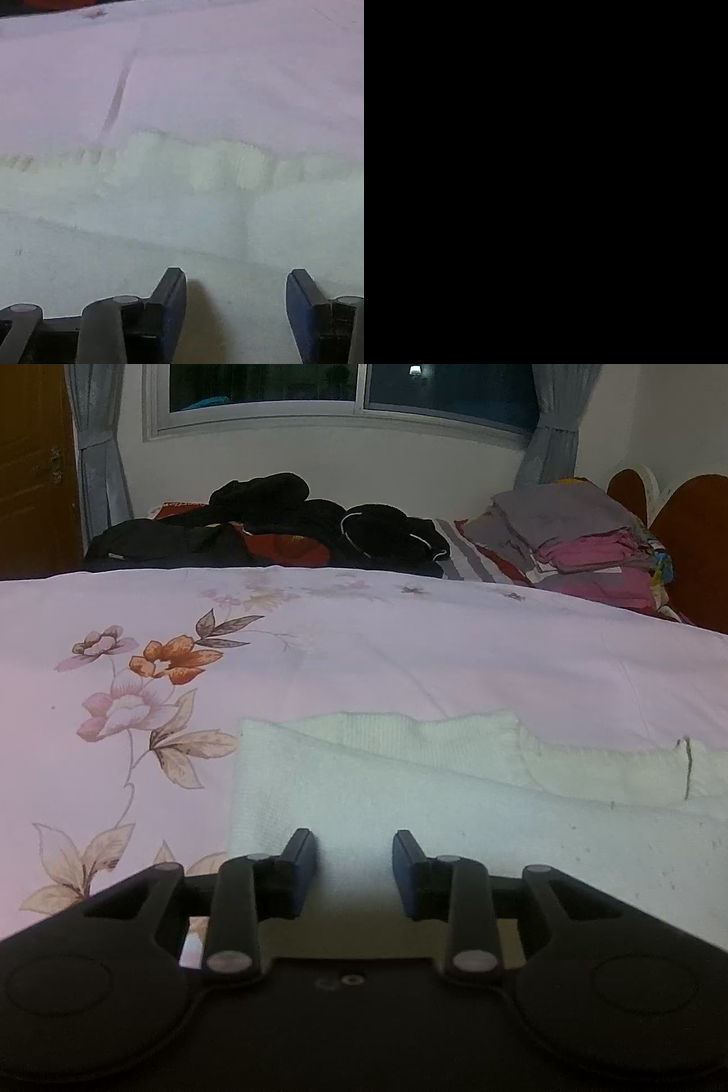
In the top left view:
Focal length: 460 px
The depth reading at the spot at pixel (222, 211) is 20.8cm.
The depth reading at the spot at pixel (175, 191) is 22.1cm.
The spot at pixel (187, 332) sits 16.5cm from the camera.
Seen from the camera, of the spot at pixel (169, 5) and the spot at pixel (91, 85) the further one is the spot at pixel (169, 5).
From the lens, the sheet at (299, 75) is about 29.6cm away.
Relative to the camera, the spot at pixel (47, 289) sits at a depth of 18.6cm.
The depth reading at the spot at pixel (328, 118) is 26.2cm.
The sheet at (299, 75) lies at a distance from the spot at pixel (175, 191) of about 13.4cm.
